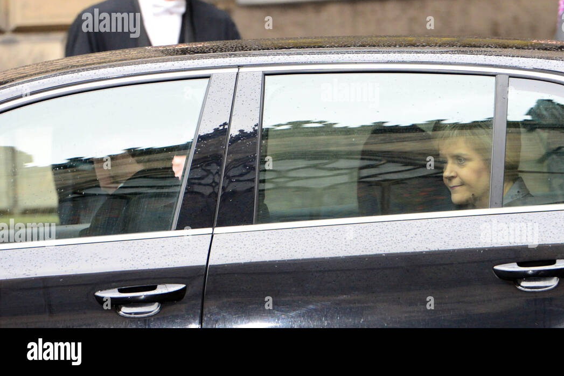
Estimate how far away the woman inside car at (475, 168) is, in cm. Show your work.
Endpoints: (436, 143), (521, 143)
Physical size ≈ 23.5 cm
Apparent size = 521 - 436 = 85 px
Focal length ≈ 1660 px
Distance from the camera = focal length × physical size / apparent size = 1660 × 23.5 / 85 = 458.9 cm
